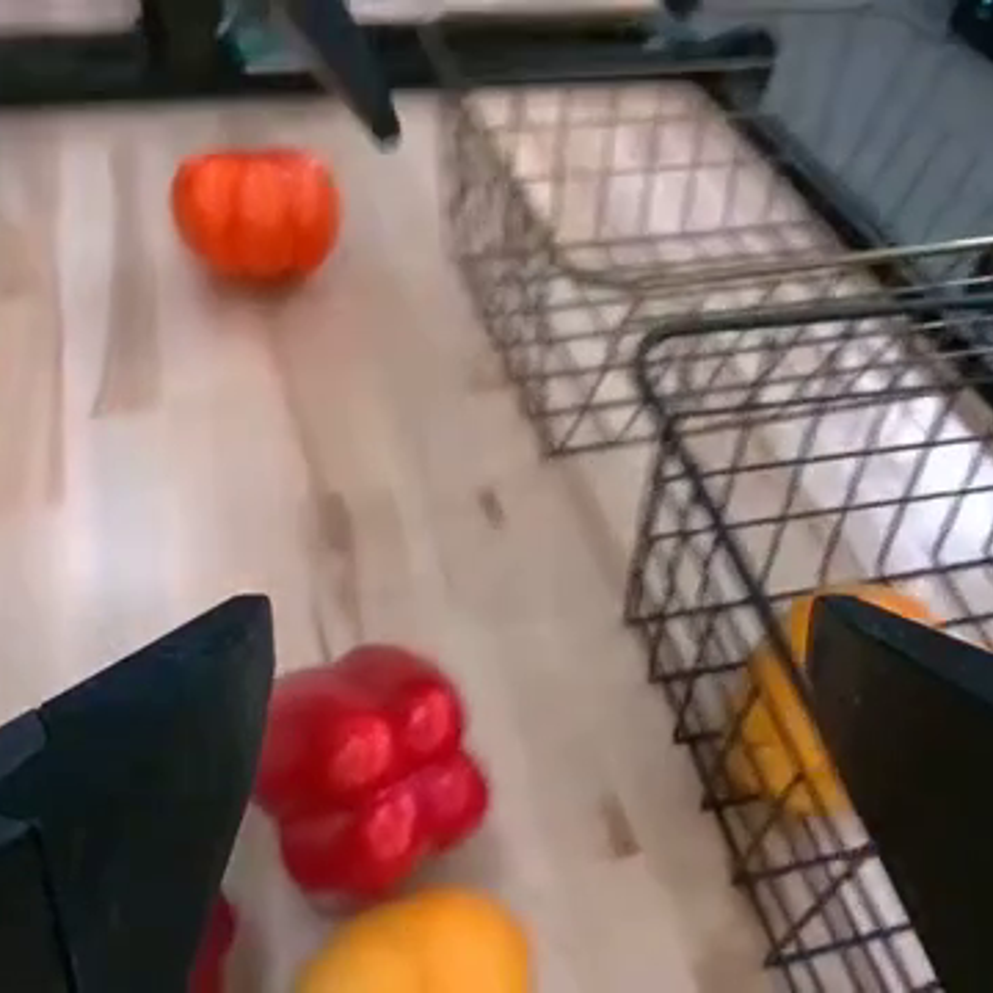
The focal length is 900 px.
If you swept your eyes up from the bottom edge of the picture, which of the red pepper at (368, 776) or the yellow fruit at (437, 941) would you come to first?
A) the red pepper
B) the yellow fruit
B)
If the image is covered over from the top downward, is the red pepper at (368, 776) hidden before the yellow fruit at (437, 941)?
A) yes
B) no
A)
